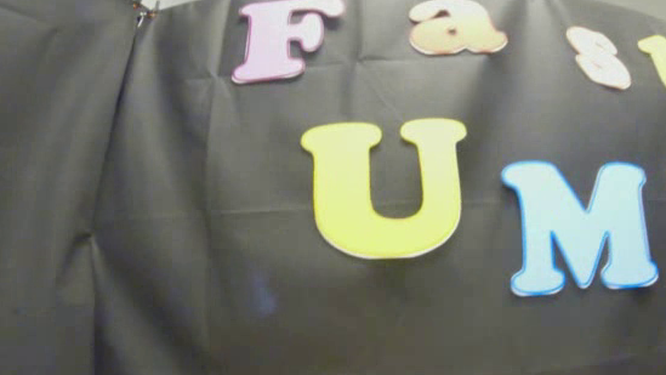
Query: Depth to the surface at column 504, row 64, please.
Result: About 87.0 cm
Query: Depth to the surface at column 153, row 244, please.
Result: About 79.7 cm
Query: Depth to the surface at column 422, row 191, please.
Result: About 77.0 cm
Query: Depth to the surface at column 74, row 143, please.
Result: About 83.1 cm
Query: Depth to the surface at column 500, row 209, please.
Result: About 75.1 cm
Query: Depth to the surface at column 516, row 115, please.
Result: About 81.6 cm
